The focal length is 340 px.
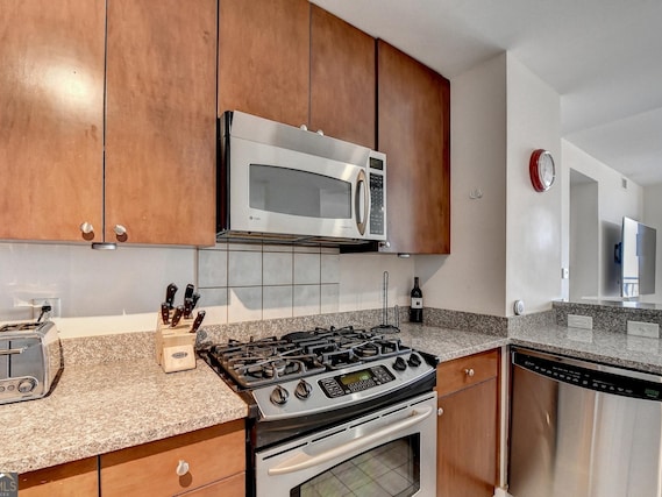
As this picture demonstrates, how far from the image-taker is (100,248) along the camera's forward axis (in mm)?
1128

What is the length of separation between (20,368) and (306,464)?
2.83 ft

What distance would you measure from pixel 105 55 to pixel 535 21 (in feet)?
6.10

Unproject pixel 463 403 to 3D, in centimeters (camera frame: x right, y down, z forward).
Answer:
(62, 73, 165)

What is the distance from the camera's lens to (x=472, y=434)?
1.69 metres

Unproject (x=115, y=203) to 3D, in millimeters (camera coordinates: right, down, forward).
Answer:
(-672, -141, 1043)

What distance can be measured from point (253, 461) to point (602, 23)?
2371 millimetres

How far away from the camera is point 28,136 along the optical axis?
3.03 feet

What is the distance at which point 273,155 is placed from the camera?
1306mm

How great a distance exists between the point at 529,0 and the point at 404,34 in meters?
0.55

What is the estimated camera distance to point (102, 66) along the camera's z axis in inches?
40.6

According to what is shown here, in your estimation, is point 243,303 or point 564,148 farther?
point 564,148

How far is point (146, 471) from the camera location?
32.3 inches

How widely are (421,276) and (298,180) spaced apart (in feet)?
4.22

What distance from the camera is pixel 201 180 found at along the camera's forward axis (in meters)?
1.20

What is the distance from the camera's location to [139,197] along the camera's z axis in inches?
42.5

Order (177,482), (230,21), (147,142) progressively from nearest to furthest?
1. (177,482)
2. (147,142)
3. (230,21)

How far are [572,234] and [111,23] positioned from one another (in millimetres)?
4358

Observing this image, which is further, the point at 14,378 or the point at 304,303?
the point at 304,303

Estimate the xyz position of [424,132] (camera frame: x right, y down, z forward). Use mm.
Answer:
(536, -675, 2023)

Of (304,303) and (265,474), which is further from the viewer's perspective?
(304,303)

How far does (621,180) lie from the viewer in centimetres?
449

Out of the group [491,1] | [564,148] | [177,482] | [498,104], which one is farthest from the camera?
[564,148]
